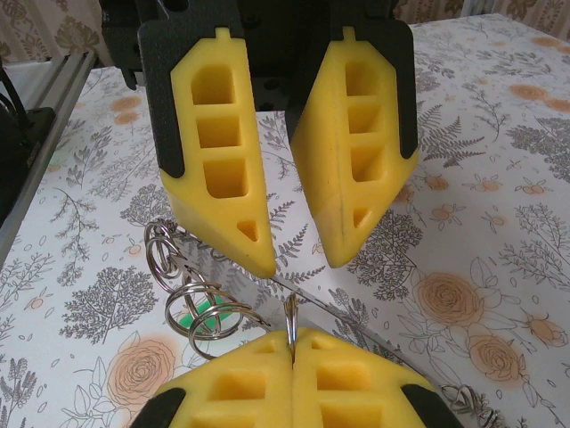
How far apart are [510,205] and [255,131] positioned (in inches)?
10.57

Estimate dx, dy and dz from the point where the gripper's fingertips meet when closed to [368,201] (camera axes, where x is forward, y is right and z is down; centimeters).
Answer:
(0.5, 2.2, -3.9)

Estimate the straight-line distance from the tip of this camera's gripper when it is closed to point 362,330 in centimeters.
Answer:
13.3

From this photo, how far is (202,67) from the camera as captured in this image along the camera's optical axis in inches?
3.44

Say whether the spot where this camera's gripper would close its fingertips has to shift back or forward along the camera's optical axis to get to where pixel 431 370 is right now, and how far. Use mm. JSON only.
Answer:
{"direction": "forward", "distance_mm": 101}

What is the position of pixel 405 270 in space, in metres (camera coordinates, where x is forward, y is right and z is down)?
(0.243, 0.082, 0.040)

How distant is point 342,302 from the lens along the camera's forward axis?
228 millimetres

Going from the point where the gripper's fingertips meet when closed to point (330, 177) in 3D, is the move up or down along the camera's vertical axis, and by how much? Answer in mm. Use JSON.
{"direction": "up", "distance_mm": 46}

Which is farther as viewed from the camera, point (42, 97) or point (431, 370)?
point (42, 97)

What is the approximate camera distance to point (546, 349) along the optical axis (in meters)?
0.198

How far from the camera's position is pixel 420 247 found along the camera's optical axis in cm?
25.6

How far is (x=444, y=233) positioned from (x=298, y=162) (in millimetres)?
175

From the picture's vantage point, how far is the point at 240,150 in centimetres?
9.0

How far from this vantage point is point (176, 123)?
0.086m

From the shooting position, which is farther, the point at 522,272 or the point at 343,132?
the point at 522,272

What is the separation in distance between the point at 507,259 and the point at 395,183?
19.5 cm

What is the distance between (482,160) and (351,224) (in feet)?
0.934

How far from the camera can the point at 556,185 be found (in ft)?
0.966

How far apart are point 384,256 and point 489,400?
0.105 m

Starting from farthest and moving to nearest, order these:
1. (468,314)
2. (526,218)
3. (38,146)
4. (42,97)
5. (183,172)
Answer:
(42,97) > (38,146) > (526,218) > (468,314) > (183,172)

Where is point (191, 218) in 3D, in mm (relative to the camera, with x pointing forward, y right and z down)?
(91, -25, 1)

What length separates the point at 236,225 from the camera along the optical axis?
90 mm

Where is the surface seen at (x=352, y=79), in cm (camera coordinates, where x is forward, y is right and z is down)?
(10.2, 1.9, -3.9)

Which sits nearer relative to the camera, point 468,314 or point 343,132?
point 343,132

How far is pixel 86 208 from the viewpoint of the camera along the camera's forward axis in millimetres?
308

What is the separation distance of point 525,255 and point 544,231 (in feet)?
0.106

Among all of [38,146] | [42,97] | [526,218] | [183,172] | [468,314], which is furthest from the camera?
[42,97]
